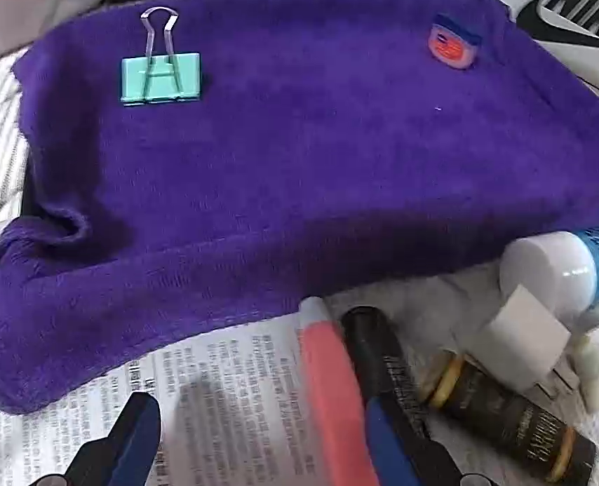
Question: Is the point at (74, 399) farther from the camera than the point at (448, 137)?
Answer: no

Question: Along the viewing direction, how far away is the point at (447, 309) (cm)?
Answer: roughly 16.4 cm

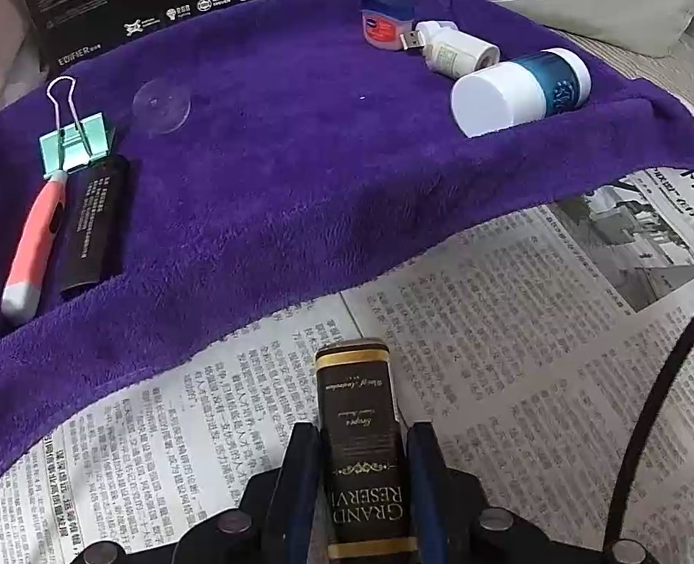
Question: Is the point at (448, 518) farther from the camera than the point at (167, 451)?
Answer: no

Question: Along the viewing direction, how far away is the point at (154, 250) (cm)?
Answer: roughly 16.6 cm

